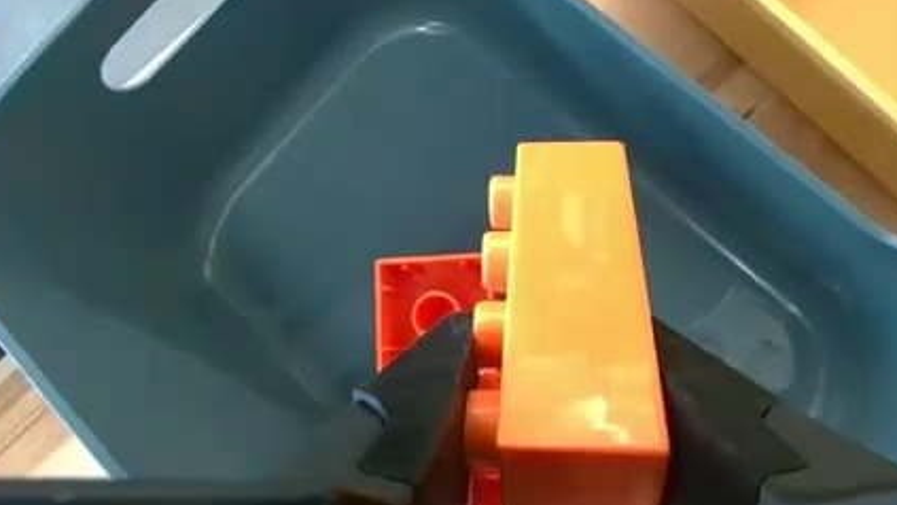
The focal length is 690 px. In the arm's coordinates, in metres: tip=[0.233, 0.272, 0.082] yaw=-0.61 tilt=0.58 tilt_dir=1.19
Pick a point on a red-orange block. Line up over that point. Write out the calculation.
Red-orange block: at (573, 295)
Where the gripper would land: (552, 349)
Offset right in the picture ≈ 0.004 m
Offset up in the picture ≈ 0.006 m
Picture right, in the arm's axes = (cos(yaw), sin(yaw)) = (cos(-0.61), sin(-0.61)) = (0.820, -0.573)
Picture up, in the arm's axes = (-sin(yaw), cos(yaw)) = (0.573, 0.820)
Move = offset right · picture right + offset up · picture up = 0.004 · (0.820, -0.573) + 0.006 · (0.573, 0.820) = (0.007, 0.003) m
Goal = tip + move = (0.233, 0.272) + (0.007, 0.003) = (0.240, 0.275) m
Distance to move = √(0.007² + 0.003²) = 0.008 m
Lined up to begin with (within 0.02 m)? 0.008 < 0.02, so yes
